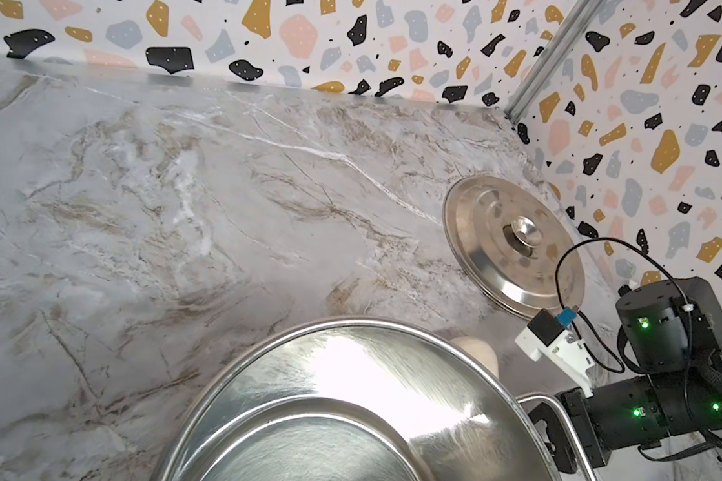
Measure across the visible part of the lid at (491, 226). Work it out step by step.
Real span ≈ 21.4 cm
Endpoints: (452, 187), (555, 290)
Span in pixels = √((555 - 452)² + (290 - 187)²) = 146 px
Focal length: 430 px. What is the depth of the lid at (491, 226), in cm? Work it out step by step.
Distance = focal length × real span / span in pixels = 430 × 21.4 / 146 = 63.0 cm
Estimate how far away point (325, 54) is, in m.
0.645
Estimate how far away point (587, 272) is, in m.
0.729
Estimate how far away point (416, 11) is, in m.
0.653
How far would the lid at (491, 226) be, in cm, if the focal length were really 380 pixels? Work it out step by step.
Distance = focal length × real span / span in pixels = 380 × 21.4 / 146 = 55.7 cm
